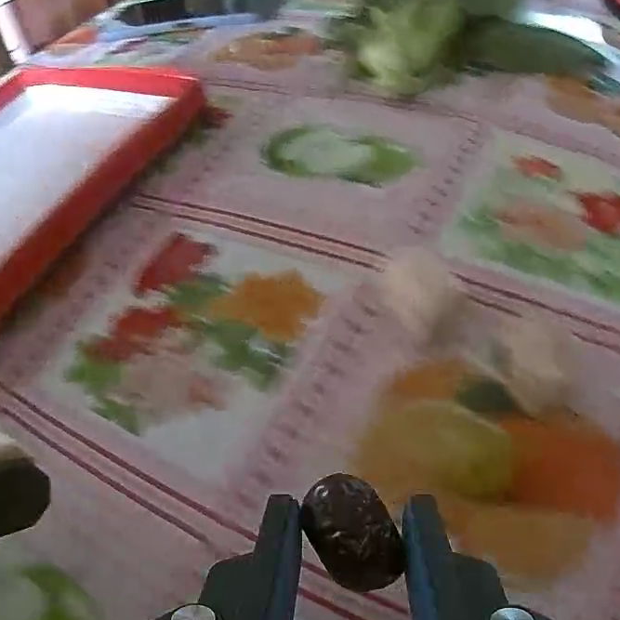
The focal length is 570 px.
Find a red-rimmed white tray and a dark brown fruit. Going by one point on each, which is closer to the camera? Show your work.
Red-rimmed white tray: at (46, 150), depth ≈ 31.8 cm
Dark brown fruit: at (350, 532), depth ≈ 11.3 cm
Depths: 11.3 < 31.8
Closer: dark brown fruit
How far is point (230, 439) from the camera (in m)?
0.189
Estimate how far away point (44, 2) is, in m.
1.229
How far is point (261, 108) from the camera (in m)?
0.313
